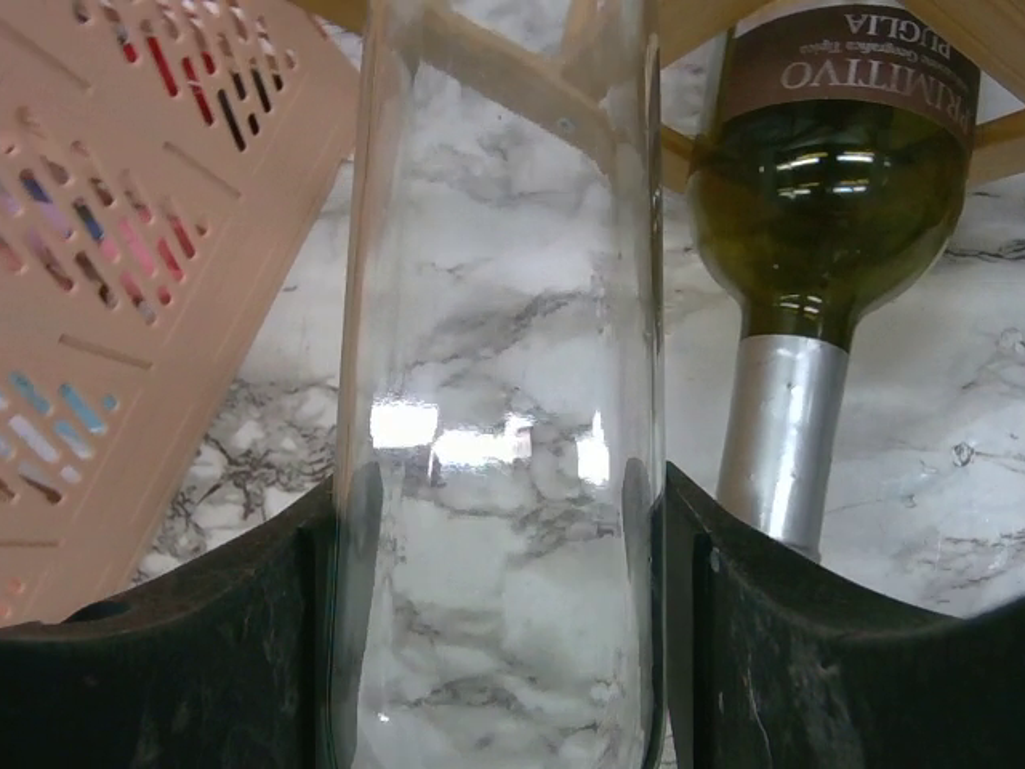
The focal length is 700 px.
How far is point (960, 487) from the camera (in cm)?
24.3
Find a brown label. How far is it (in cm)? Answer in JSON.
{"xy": [846, 52], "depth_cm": 16.8}
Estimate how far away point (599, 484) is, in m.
0.105
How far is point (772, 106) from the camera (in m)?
0.174
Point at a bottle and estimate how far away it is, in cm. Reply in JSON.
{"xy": [828, 180], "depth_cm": 16.9}
